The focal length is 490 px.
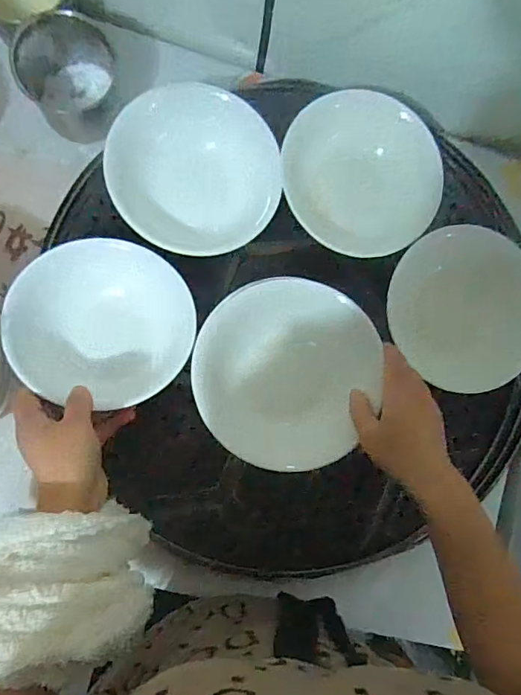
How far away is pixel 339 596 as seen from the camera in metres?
0.55

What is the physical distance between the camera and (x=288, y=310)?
1.524 ft

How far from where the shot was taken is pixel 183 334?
1.611 ft

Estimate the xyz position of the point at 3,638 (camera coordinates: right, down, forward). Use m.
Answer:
(-0.158, 0.179, 0.293)

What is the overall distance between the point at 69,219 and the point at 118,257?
87 mm

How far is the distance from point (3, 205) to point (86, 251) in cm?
15.9

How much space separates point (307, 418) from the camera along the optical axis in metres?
0.45

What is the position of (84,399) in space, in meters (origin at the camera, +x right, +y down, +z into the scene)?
(-0.154, 0.046, 0.436)

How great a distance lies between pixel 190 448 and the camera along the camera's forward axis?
0.52 metres

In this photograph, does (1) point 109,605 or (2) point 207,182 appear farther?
(2) point 207,182

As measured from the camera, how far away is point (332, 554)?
0.51m

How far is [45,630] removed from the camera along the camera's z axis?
11.90 inches

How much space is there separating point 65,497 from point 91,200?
0.31 m

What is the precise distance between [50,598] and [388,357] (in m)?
0.32

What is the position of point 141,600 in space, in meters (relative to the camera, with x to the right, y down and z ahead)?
(-0.094, 0.199, 0.375)

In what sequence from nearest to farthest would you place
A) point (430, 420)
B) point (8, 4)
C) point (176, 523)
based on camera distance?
point (430, 420), point (176, 523), point (8, 4)

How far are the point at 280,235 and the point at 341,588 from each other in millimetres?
409

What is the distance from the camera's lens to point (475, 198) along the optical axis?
0.61 metres

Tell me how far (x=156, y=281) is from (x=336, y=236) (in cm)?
19.5

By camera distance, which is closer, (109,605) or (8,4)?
(109,605)

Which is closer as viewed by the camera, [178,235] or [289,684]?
[289,684]

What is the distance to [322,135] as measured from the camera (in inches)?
20.99

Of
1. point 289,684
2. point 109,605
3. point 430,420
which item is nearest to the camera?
point 289,684
